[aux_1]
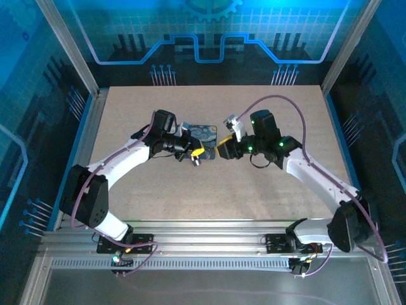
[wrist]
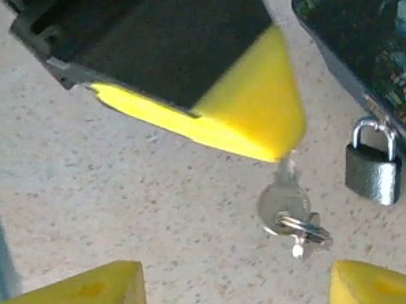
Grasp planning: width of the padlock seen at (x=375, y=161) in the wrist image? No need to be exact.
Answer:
3 centimetres
